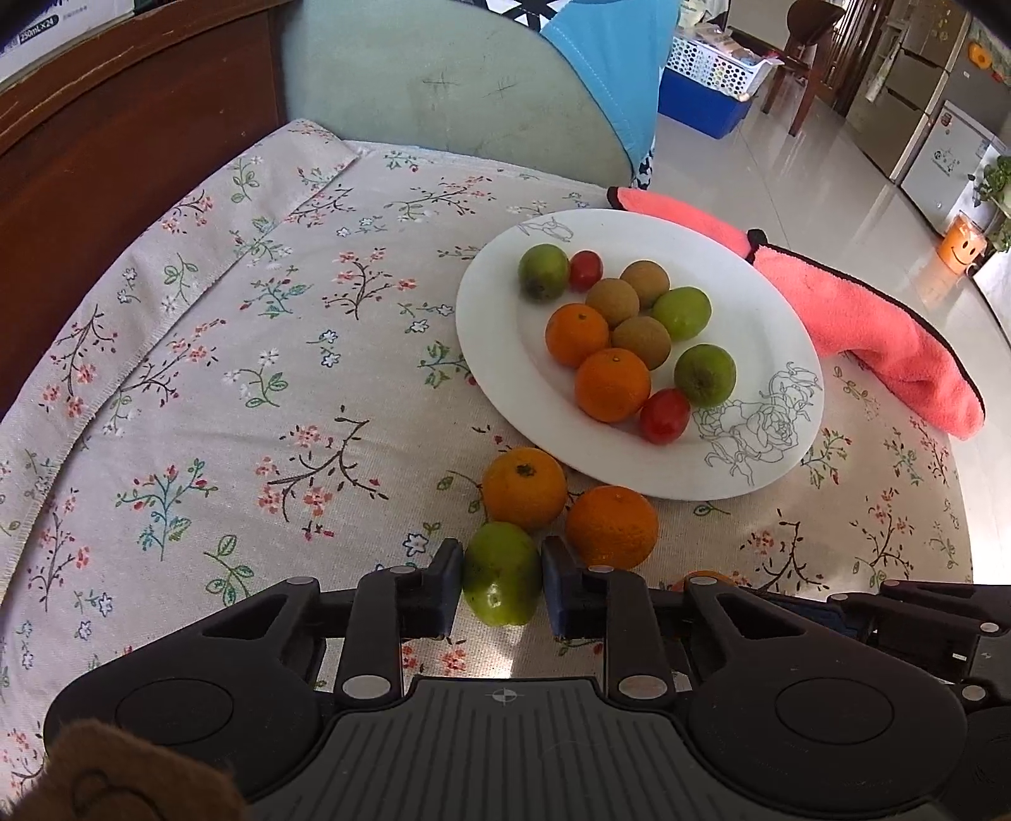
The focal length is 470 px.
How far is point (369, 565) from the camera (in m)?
0.17
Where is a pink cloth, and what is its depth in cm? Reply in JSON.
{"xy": [844, 314], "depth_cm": 24.6}
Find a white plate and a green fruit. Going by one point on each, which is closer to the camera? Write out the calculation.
White plate: at (738, 446), depth ≈ 20.1 cm
Green fruit: at (500, 559), depth ≈ 14.2 cm
Compare the depths: 14.2 < 20.1
Answer: green fruit
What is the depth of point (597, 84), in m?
0.27
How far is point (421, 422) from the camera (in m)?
0.20
